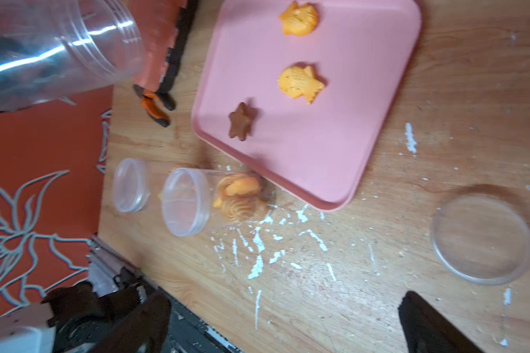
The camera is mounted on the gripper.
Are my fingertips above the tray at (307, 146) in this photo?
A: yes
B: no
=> B
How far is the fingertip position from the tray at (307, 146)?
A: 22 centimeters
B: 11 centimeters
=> A
